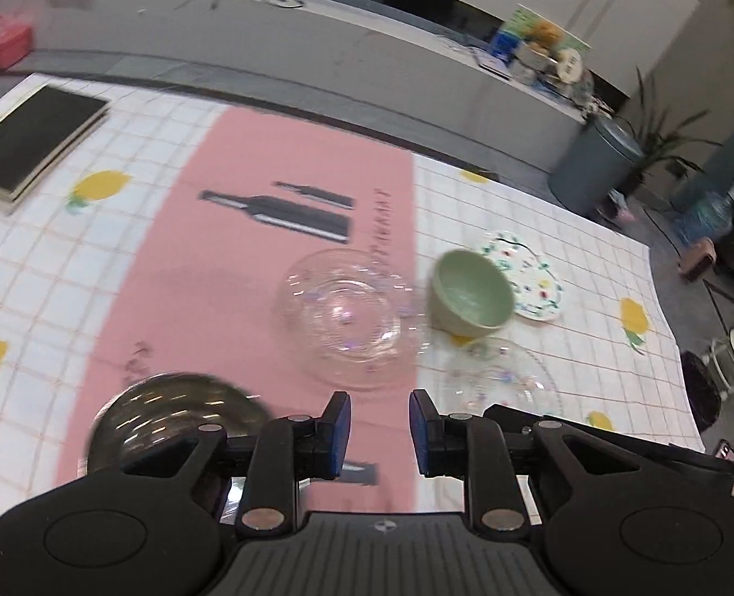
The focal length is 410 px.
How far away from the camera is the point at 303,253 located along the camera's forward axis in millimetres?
422

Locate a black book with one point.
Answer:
(27, 140)

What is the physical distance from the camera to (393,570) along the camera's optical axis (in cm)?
4.8

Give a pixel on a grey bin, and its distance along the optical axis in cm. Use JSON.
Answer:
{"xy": [596, 168], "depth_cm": 137.5}

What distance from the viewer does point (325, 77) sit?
1.384m

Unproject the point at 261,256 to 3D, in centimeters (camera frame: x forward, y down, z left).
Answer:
(40.2, -4.1, 10.7)

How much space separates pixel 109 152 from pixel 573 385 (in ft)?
2.107

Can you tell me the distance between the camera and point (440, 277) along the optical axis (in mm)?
421

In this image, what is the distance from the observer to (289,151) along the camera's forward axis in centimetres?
51.2

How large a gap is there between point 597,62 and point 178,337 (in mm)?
1954

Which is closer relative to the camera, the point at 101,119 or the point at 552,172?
the point at 101,119

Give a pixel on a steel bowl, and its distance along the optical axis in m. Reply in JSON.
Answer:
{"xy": [175, 414], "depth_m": 0.201}

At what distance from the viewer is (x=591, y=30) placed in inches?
50.74

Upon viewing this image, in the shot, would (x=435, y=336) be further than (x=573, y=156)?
No

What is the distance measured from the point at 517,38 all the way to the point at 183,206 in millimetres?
1600

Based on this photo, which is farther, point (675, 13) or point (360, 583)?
point (675, 13)

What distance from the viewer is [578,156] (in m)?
1.432

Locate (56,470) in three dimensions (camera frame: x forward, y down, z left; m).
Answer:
(0.226, 0.131, 0.241)

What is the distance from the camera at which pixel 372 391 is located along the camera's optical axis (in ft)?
1.179

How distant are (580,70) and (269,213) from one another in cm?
166.8
